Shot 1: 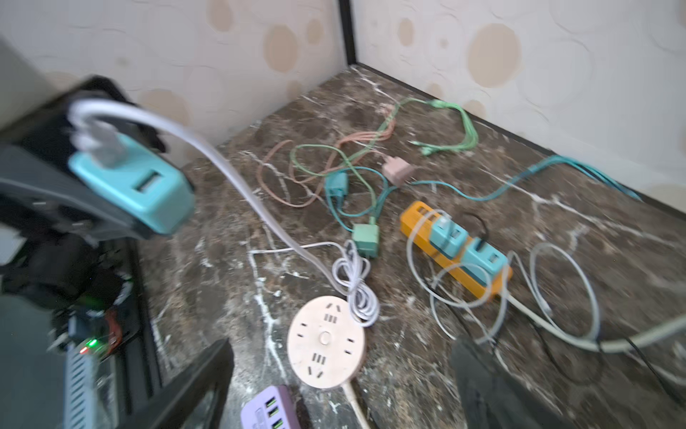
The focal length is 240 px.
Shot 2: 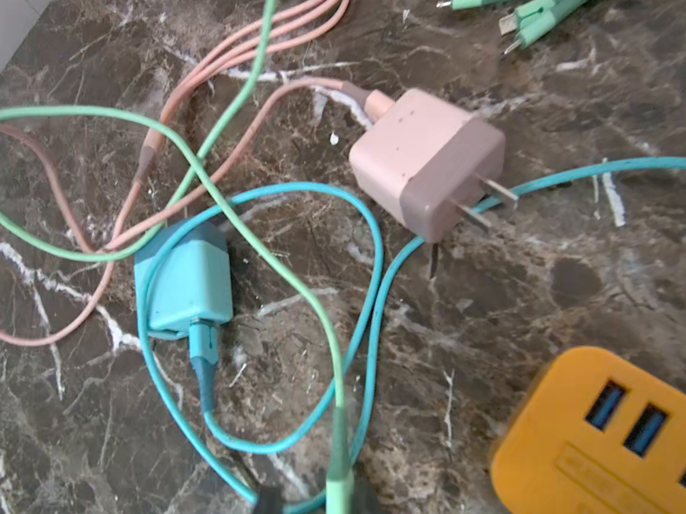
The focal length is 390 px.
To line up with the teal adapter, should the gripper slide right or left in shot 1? Left.
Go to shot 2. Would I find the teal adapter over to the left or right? Left.
